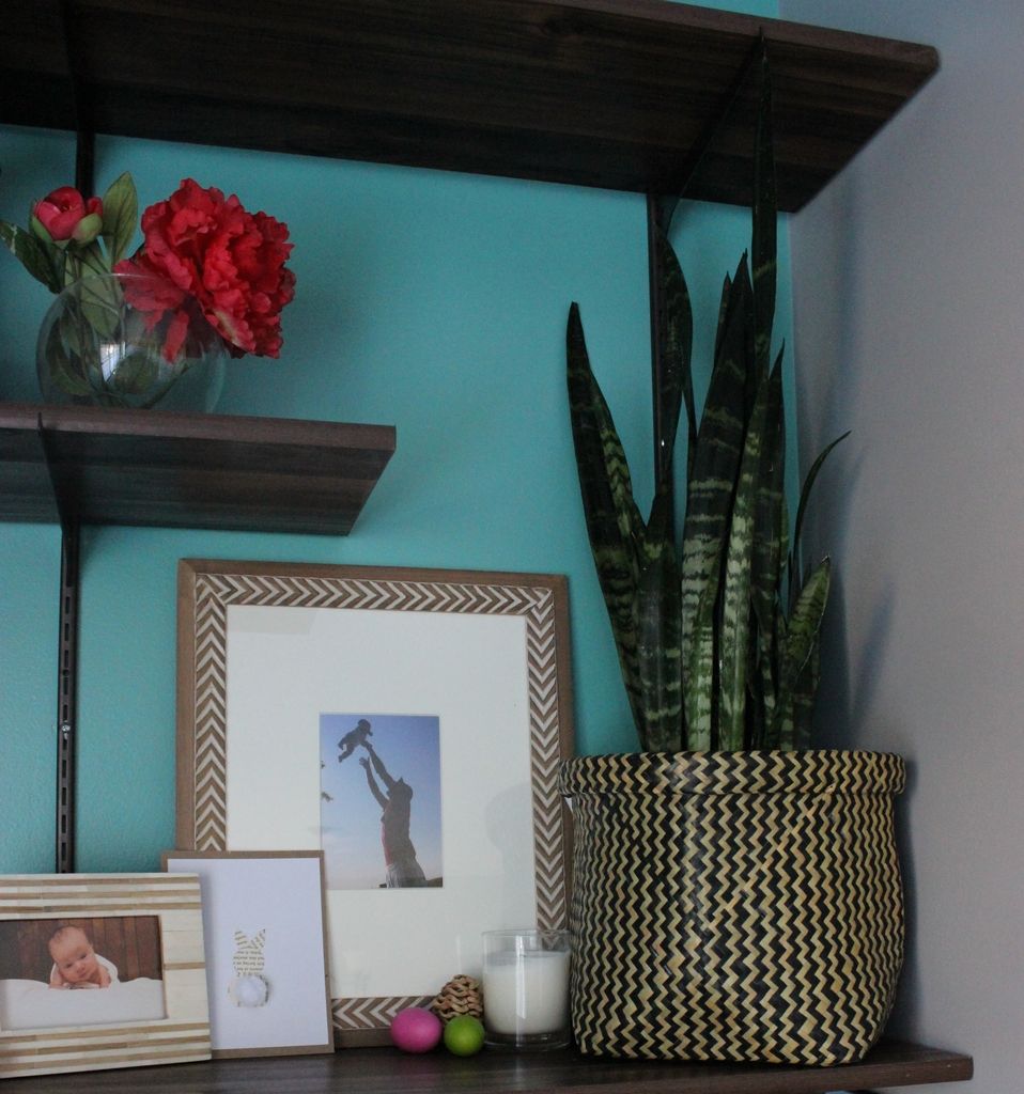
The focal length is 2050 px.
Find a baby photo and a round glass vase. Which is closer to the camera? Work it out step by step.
Baby photo: at (381, 800), depth ≈ 178.0 cm
Round glass vase: at (124, 350), depth ≈ 160.6 cm
Comparison: 160.6 < 178.0
Closer: round glass vase
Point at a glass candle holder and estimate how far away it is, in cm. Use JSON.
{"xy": [526, 988], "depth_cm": 168.9}
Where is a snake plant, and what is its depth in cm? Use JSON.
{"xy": [737, 515], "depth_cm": 170.7}
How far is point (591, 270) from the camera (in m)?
1.968
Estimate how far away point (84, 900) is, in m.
1.627
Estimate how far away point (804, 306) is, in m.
1.980
